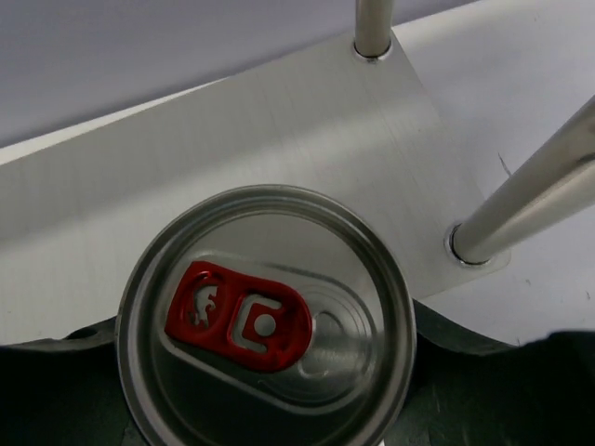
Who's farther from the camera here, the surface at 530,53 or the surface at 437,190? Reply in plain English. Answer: Out of the surface at 530,53 and the surface at 437,190, the one further from the camera is the surface at 530,53.
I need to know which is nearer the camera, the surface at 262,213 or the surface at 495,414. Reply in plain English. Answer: From the camera's viewpoint, the closer of the surface at 262,213 and the surface at 495,414 is the surface at 495,414.
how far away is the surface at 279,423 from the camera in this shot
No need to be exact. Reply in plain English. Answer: Measured from the camera, the surface at 279,423 is 7 cm away.
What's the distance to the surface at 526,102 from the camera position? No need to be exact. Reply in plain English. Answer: Seen from the camera, the surface at 526,102 lies at a depth of 30 cm.
